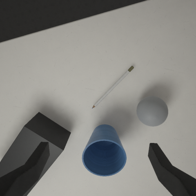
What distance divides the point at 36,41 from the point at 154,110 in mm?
284

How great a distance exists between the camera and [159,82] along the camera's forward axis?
0.34 meters

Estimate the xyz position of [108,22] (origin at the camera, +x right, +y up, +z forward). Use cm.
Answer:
(2.3, 15.4, 31.3)

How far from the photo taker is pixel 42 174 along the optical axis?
1.159ft

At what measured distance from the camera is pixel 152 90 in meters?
0.35

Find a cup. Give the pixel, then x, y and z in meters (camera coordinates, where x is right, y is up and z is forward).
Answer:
(104, 152), at (0.016, -0.135, 0.381)

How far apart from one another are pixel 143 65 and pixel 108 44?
9.0 cm

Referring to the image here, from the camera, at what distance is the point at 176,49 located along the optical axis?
1.055 ft

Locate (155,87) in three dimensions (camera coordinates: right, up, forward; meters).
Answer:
(0.133, 0.025, 0.349)

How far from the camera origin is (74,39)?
0.33 m

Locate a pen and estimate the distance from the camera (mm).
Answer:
(113, 86), 347 mm

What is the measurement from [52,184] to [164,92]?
40.6 centimetres

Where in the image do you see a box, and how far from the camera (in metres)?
(29, 144), 0.329 metres

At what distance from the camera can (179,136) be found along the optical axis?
0.39 meters

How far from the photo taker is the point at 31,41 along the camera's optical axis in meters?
0.33

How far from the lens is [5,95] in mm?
376

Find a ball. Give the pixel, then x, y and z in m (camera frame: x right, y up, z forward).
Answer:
(152, 111), at (0.109, -0.026, 0.301)

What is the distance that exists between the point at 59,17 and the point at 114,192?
3.693 feet
